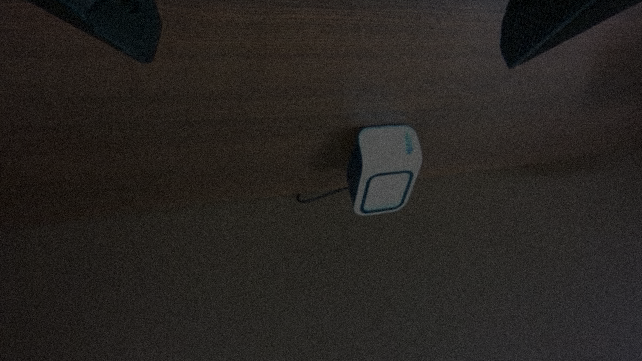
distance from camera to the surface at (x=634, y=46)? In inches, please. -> 17.5 inches
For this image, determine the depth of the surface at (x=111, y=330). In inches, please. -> 19.4 inches
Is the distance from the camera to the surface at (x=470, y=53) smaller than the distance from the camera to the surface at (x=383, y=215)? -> yep
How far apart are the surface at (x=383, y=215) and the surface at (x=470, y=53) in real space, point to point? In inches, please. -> 13.1 inches
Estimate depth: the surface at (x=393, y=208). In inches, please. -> 21.6 inches
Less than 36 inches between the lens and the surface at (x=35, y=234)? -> yep
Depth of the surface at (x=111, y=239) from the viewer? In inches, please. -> 21.5 inches
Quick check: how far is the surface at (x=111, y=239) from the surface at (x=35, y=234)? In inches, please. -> 4.1 inches
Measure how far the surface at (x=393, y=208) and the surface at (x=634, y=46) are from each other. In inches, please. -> 15.1 inches
